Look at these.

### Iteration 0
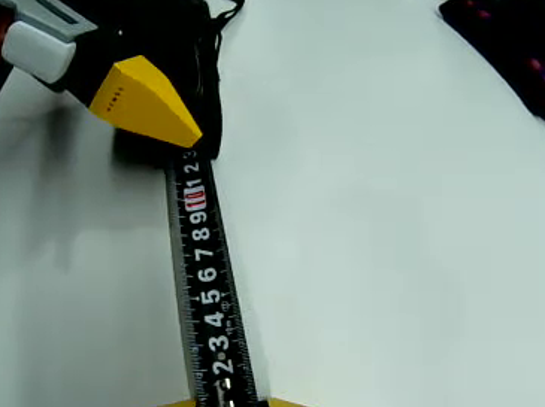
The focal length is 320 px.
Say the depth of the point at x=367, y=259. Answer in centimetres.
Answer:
Roughly 15.5 cm.

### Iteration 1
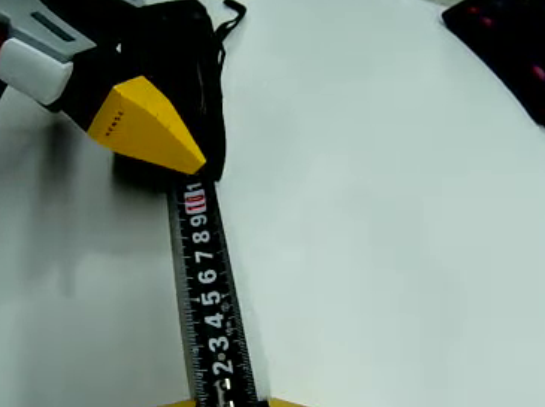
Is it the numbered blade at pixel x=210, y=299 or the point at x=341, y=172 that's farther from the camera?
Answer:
The point at x=341, y=172.
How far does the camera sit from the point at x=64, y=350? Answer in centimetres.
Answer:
Roughly 11.6 cm.
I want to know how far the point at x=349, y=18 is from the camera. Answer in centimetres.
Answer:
Roughly 30.8 cm.

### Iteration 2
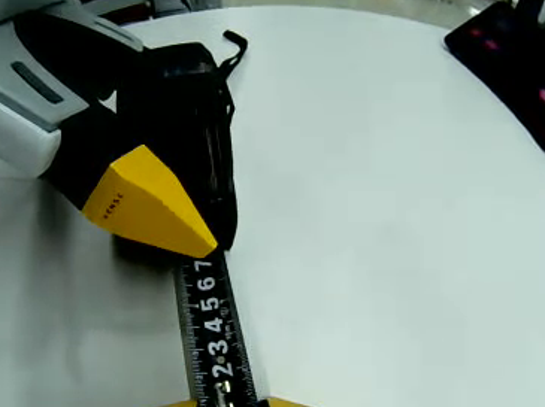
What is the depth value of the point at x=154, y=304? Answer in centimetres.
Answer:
Roughly 14.0 cm.
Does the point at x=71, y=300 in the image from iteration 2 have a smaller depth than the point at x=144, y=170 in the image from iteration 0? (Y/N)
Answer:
Y.

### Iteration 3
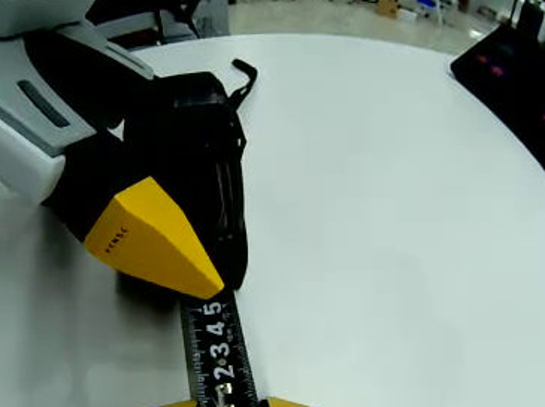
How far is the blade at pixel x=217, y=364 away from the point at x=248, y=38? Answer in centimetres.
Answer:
Roughly 40.6 cm.
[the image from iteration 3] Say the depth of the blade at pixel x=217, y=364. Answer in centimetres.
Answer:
Roughly 11.1 cm.
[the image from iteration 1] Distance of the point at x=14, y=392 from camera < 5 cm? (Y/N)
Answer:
N.

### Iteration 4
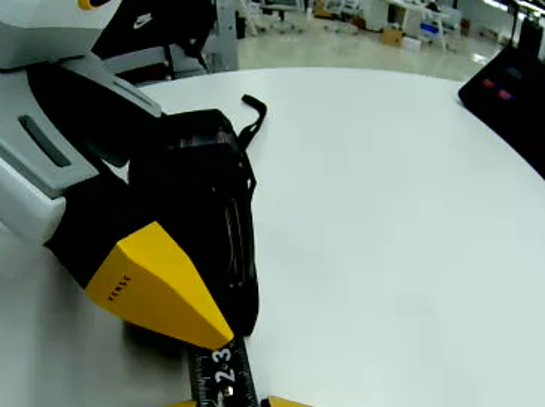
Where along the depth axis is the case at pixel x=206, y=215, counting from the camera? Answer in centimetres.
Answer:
Roughly 10.6 cm.
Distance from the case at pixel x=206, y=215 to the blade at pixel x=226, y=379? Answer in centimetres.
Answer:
Roughly 6.1 cm.
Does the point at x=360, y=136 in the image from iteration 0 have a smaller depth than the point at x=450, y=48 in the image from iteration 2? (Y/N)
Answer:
Y.
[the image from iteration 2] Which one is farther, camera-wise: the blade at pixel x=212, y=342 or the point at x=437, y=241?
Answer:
The point at x=437, y=241.
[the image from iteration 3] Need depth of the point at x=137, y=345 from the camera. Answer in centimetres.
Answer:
Roughly 13.0 cm.
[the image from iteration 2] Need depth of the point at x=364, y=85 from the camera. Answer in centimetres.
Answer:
Roughly 26.5 cm.
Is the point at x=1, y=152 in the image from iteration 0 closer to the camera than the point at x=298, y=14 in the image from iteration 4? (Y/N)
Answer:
Y.
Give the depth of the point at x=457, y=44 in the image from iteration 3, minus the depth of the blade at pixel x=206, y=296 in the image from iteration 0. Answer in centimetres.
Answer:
272.0 cm.
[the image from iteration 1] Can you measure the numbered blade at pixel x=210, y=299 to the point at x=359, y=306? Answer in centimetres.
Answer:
Roughly 7.2 cm.
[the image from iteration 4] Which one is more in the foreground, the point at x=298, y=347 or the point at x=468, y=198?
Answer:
The point at x=298, y=347.
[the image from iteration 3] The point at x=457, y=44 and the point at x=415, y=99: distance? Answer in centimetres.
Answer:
Roughly 366.8 cm.
